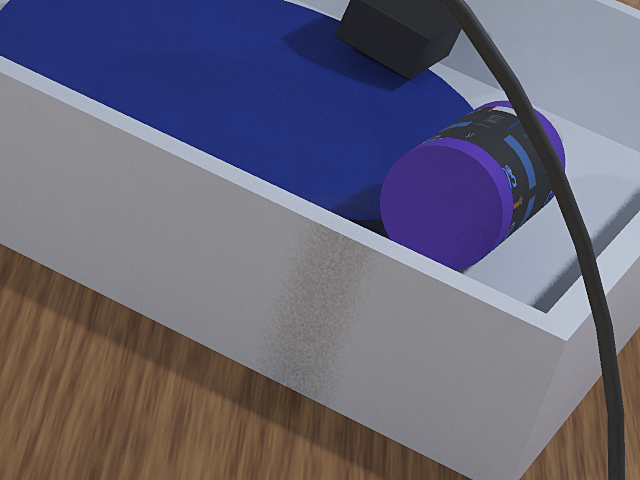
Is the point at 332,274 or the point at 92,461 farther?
the point at 332,274

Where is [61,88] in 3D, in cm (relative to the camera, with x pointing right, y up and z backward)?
(-10.8, 6.3, -89.0)

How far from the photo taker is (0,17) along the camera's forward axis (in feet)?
3.472

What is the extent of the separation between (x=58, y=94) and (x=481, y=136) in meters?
0.191

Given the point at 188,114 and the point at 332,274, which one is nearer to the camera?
the point at 332,274

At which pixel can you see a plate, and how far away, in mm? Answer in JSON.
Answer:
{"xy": [241, 87], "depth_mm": 1113}

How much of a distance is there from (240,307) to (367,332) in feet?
0.186

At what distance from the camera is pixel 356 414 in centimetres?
87.0

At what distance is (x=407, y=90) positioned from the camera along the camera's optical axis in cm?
114.1

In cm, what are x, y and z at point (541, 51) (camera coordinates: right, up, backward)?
(12.5, 10.6, -120.3)

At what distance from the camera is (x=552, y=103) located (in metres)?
1.210

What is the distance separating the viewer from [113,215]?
2.912ft

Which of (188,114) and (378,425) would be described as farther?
(188,114)

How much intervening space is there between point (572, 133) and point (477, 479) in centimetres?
38.1

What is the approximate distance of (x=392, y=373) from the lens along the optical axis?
0.857 metres

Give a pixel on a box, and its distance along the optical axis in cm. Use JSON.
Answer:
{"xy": [400, 32], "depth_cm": 112.7}

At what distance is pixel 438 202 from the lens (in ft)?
3.051

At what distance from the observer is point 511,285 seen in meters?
1.010

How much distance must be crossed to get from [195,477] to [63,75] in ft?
1.023
